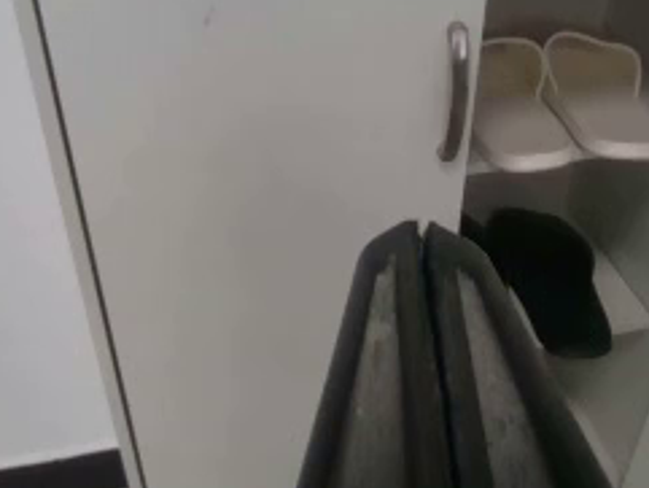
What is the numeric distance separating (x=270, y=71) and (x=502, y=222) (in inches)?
17.11

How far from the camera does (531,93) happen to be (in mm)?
638

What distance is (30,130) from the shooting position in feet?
2.289

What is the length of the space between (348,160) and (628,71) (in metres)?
0.278

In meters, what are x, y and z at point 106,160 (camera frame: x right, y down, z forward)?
(-0.107, -0.040, 0.438)

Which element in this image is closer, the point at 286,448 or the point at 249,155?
the point at 249,155

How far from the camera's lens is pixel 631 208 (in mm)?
755

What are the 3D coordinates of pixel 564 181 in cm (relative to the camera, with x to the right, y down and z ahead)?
(23.5, -6.0, 86.4)

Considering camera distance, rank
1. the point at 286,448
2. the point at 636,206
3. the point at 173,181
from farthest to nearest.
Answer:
the point at 636,206, the point at 286,448, the point at 173,181

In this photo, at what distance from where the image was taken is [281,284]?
1.717 ft

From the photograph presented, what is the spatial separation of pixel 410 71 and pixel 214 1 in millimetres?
110

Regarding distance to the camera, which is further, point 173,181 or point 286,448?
point 286,448

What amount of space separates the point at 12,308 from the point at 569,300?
1.624ft

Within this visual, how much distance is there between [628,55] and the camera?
64.8 centimetres

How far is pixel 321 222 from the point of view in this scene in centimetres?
50.4

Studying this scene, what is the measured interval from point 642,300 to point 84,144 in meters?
0.518

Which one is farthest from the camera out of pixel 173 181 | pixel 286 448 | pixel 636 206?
pixel 636 206

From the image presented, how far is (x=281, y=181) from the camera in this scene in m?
0.479

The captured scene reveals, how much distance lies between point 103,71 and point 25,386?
53.4cm

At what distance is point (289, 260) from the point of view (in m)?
0.513

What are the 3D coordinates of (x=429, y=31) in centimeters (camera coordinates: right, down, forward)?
(5.3, -10.7, 44.9)

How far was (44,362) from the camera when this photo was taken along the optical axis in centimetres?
85.0
